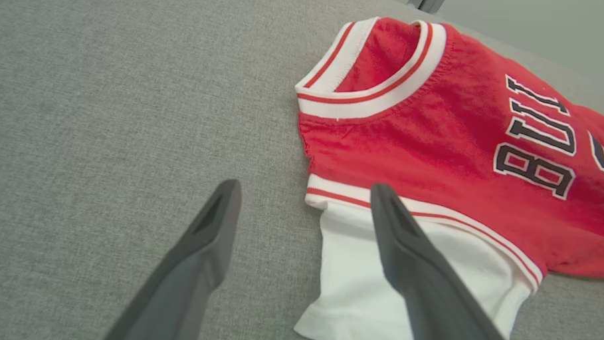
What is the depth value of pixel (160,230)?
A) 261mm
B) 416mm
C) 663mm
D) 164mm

D

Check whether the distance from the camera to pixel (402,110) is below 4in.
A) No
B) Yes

A

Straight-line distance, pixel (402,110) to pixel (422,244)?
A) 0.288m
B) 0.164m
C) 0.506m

B

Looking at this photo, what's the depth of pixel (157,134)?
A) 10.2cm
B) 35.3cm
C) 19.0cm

C

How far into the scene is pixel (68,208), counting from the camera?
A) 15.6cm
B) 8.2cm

A

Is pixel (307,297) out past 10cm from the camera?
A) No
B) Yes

B

